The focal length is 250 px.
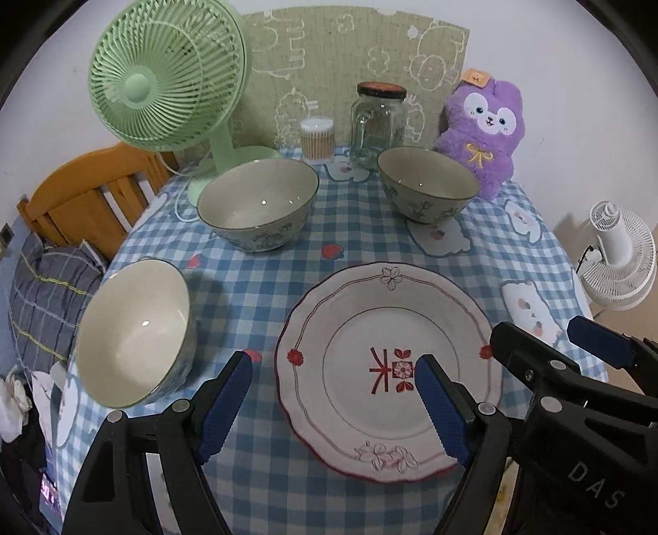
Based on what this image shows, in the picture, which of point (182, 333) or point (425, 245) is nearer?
point (182, 333)

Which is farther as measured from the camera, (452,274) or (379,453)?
(452,274)

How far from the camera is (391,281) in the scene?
21.8 cm

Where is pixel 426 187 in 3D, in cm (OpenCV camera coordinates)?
(12.4, -13.3, 29.9)

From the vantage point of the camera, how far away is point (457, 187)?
0.902 ft

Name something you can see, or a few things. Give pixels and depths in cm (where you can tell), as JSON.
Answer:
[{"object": "purple plush", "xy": [487, 132], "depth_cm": 27.1}, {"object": "glass jar", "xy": [381, 124]}, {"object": "green fan", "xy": [165, 78]}, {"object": "cotton-swab tub", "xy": [317, 138], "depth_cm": 33.9}]

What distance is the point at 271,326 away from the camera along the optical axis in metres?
0.223

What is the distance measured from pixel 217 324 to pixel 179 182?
0.325 meters

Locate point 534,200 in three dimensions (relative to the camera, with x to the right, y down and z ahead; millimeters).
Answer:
(507, -219, 456)

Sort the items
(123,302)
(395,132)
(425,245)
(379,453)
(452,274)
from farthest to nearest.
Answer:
1. (395,132)
2. (425,245)
3. (452,274)
4. (123,302)
5. (379,453)

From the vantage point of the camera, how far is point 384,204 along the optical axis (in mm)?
322

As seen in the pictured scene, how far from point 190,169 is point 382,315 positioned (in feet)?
1.481

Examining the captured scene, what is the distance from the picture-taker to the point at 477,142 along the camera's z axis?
28.5cm

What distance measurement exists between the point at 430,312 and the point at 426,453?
121 mm

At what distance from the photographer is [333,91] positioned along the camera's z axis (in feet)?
1.087

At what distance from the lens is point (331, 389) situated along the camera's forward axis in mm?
185

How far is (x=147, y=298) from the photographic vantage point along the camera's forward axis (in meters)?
0.181

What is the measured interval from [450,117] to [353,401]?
1.376ft
